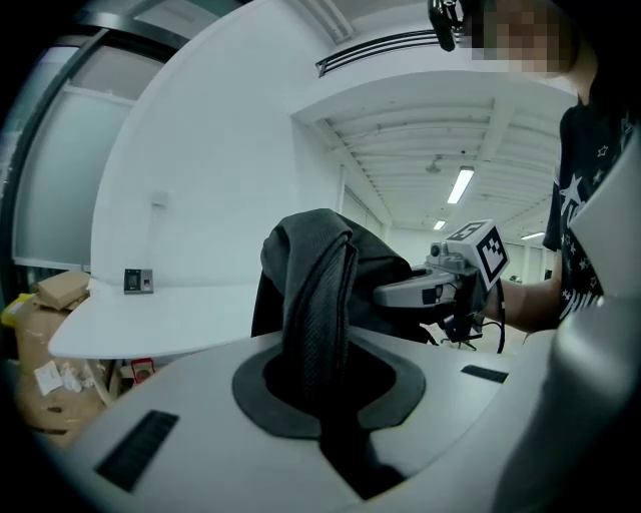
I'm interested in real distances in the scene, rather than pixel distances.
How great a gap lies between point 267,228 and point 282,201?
314 mm

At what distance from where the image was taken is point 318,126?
1439 mm

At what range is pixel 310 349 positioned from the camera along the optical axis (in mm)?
67

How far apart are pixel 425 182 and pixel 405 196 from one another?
0.850m

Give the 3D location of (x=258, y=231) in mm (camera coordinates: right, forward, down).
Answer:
(-530, 1208, -196)

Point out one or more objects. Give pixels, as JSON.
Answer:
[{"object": "table", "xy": [151, 316]}]

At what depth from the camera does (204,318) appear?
811mm

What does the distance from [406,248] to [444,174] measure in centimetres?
334.9

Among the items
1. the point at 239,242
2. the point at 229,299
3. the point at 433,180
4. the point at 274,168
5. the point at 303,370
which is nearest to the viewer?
the point at 303,370

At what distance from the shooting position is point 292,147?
4.413ft

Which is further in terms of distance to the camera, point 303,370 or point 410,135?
point 410,135

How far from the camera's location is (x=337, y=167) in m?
2.097

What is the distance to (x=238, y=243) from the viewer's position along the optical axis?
3.520 ft

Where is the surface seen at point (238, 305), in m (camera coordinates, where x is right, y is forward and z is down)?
(-0.624, 1.021, 0.375)

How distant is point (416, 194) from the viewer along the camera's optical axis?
304.8cm

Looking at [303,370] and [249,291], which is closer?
[303,370]

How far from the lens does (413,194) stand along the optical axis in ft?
10.151

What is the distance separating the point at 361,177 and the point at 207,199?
8.406ft
